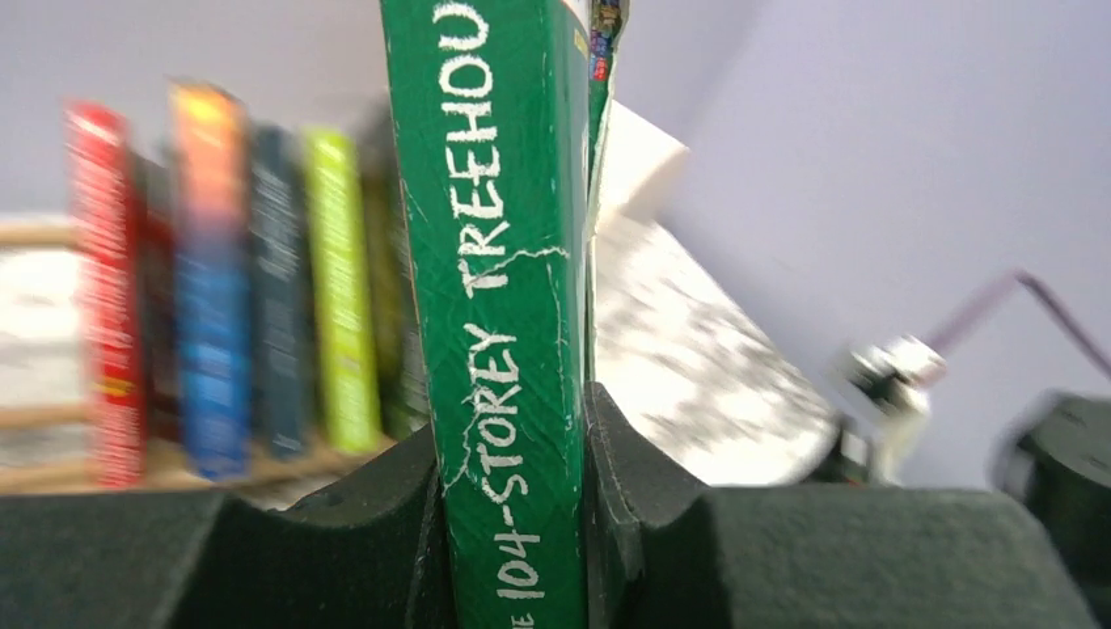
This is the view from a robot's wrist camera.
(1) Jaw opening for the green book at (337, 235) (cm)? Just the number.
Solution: 3.0
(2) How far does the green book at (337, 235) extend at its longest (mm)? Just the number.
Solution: 196
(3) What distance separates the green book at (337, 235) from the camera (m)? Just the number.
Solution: 0.341
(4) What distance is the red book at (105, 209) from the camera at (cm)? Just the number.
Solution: 28.2
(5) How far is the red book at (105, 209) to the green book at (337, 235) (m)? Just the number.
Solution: 0.111
